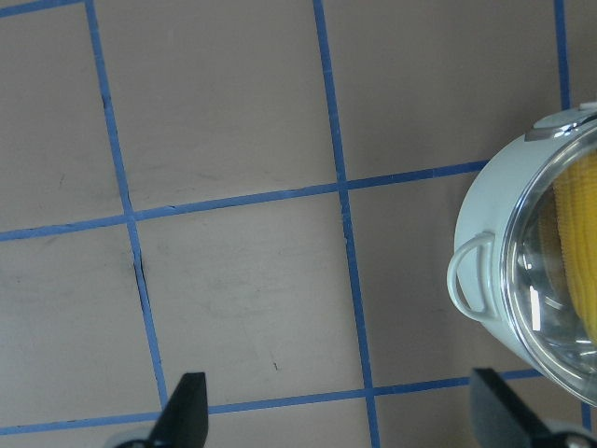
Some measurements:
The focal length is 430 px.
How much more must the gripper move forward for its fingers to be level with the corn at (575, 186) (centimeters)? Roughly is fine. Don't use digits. Twenty-two centimetres.
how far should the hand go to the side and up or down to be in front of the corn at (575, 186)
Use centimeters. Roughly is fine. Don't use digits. Twenty-two centimetres to the right, then seven centimetres up.
